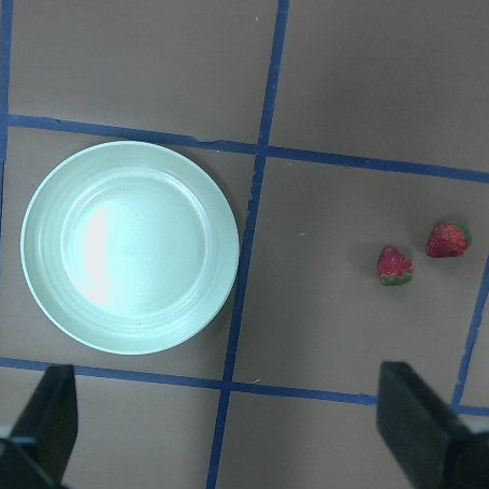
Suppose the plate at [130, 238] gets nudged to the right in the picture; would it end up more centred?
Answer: yes
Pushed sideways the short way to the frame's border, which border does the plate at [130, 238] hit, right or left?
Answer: left
